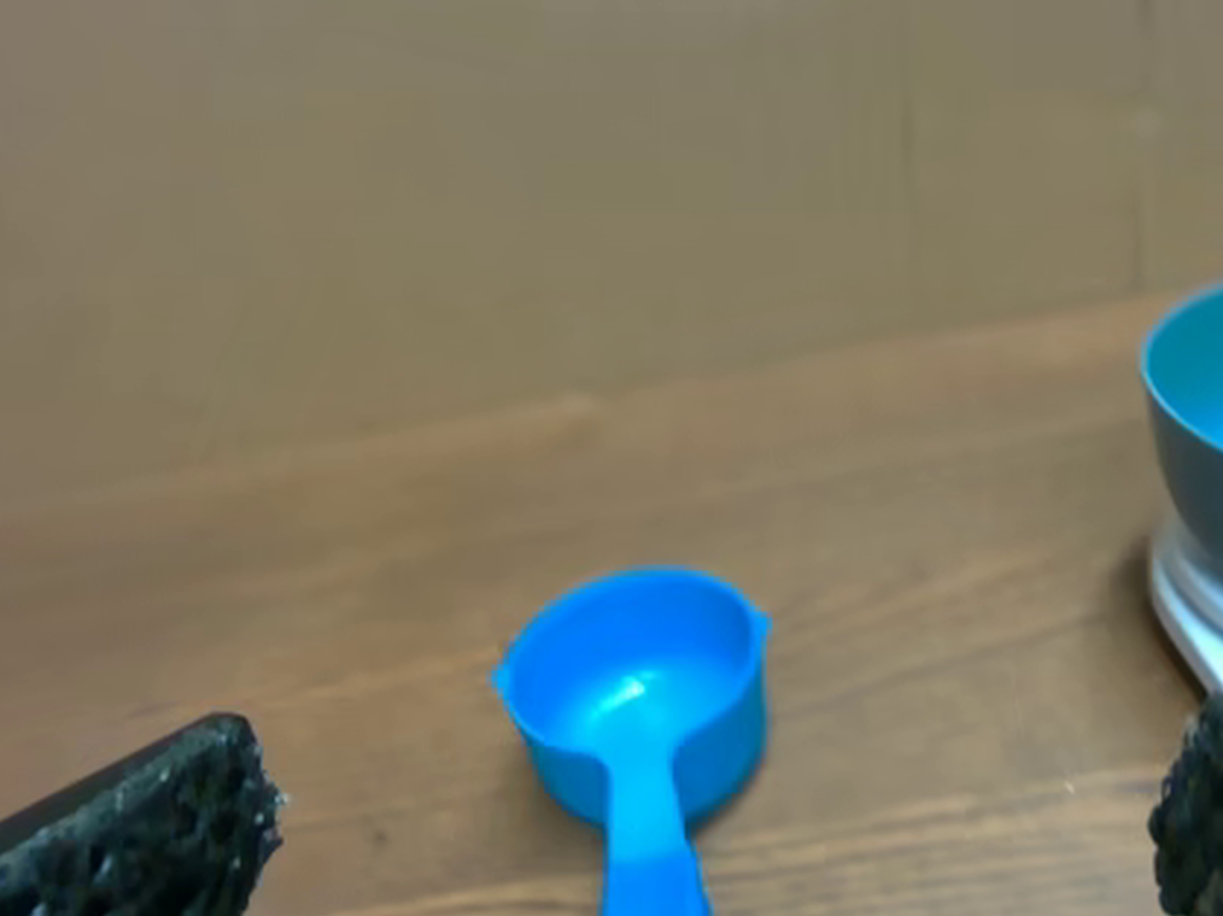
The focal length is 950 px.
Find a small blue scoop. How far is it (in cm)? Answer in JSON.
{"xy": [630, 674], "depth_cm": 36.1}
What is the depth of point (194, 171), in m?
0.557
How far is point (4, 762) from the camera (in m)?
0.390
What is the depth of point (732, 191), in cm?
58.9
